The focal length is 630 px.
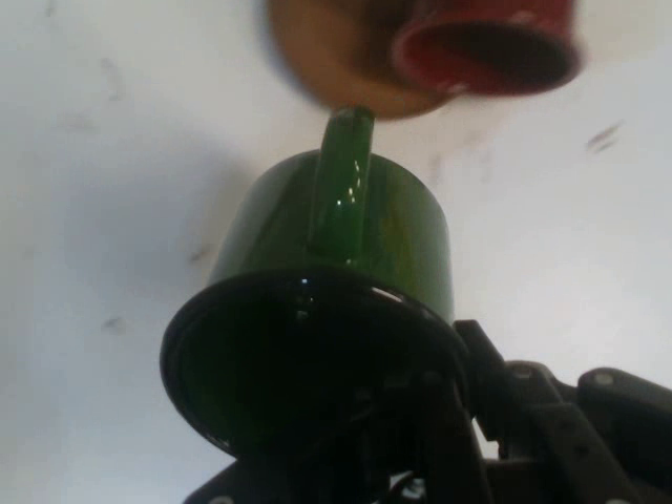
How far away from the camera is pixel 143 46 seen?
1.344 ft

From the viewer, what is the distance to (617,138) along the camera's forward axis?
0.407 metres

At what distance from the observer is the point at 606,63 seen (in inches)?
16.07

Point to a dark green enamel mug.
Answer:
(336,285)

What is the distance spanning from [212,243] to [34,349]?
0.443ft

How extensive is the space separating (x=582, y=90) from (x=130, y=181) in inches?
11.62

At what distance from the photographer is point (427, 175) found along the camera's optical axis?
1.334 ft

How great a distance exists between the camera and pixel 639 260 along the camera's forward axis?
406 mm

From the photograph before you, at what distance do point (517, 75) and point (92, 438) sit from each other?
345mm

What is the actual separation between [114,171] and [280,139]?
4.31 inches

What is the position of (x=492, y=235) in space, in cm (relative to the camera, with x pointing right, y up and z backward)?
(10.0, 1.0, -40.7)

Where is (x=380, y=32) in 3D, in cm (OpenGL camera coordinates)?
(2.7, 13.4, -39.0)

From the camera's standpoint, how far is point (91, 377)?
0.415m

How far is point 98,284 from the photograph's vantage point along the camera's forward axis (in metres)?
0.413

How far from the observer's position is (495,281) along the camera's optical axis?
40.7cm
